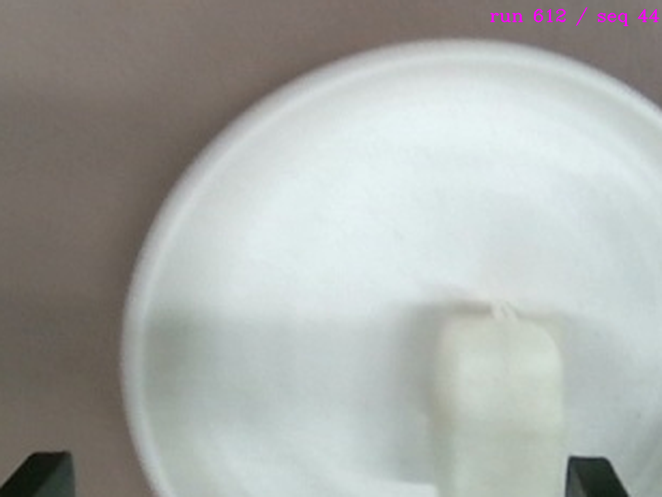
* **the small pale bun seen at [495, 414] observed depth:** 0.256 meters
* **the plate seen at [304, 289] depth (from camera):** 0.268 meters
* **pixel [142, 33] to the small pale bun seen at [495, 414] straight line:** 0.160 meters
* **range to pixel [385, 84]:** 0.246 meters
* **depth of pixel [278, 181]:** 0.256 meters
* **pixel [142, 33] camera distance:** 0.258 meters
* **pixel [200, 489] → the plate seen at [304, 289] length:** 0.069 meters
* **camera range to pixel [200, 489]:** 0.266 meters
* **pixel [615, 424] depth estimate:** 0.273 meters
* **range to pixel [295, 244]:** 0.264 meters
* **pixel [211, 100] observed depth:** 0.262 meters
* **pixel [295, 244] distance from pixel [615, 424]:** 0.121 meters
